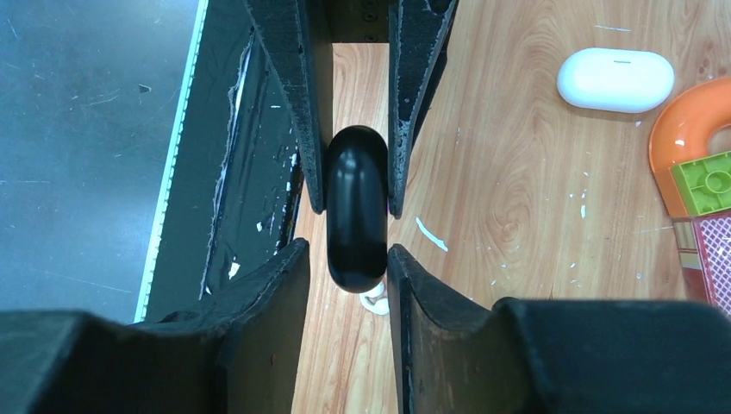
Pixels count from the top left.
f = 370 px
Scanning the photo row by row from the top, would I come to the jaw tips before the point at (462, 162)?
No

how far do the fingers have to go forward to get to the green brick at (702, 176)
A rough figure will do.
About 7 centimeters

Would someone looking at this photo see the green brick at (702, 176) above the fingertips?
Yes

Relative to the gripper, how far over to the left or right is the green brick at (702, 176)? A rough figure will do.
Right by 21 centimeters

